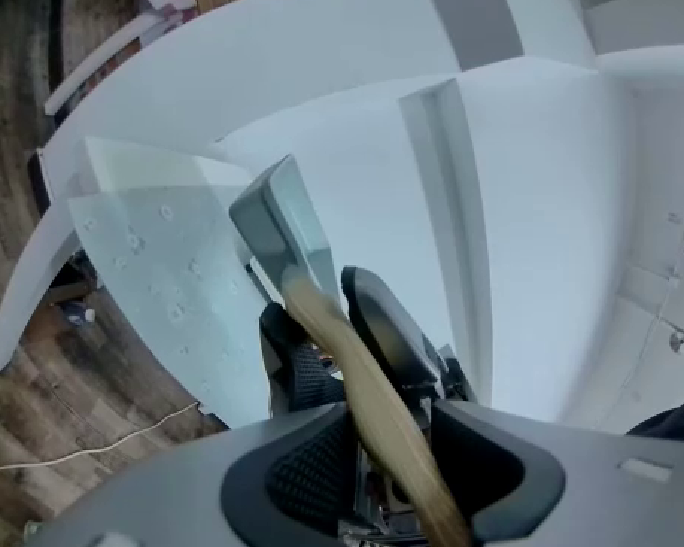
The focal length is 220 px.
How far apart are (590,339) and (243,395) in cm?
247.1

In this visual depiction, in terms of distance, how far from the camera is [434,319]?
3.349 feet

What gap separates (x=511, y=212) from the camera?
710 mm

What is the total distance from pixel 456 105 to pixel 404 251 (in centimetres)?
56.8

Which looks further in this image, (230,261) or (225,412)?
(230,261)

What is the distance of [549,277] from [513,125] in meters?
0.77

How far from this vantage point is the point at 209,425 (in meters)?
0.91

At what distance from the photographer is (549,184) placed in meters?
0.68

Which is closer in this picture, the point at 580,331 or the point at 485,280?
the point at 485,280

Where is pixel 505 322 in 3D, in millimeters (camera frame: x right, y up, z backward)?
(802, -238, -904)

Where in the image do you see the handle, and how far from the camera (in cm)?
[359, 391], 9.4 cm

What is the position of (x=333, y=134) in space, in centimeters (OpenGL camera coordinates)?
(-4.4, 46.6, -71.1)

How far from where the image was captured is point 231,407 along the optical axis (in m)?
0.22

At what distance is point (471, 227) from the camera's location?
2.677 ft

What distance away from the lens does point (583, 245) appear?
0.81 metres

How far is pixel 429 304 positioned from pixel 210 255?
911mm

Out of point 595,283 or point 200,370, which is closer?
point 200,370

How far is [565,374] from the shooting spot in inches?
50.19
